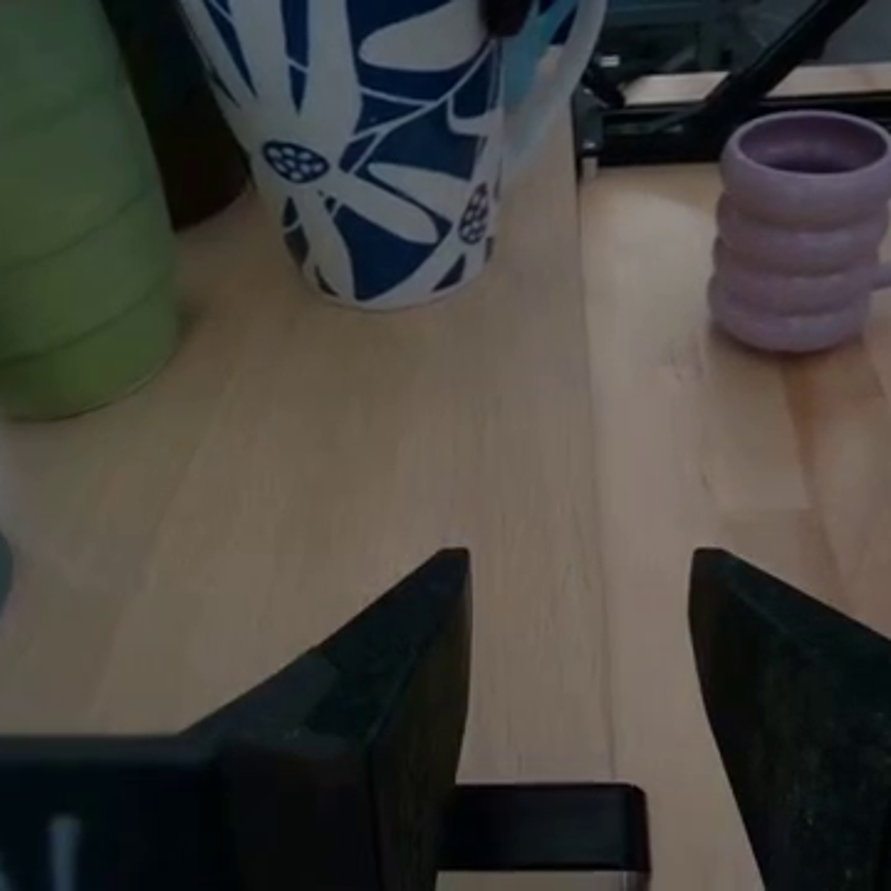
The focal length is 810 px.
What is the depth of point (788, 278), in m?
0.404
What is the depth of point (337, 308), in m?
0.252
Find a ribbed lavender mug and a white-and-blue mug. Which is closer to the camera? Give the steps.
Ribbed lavender mug: at (775, 318), depth ≈ 42.1 cm
White-and-blue mug: at (357, 82), depth ≈ 19.7 cm
Depths: 19.7 < 42.1
Answer: white-and-blue mug
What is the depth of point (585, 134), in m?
0.624
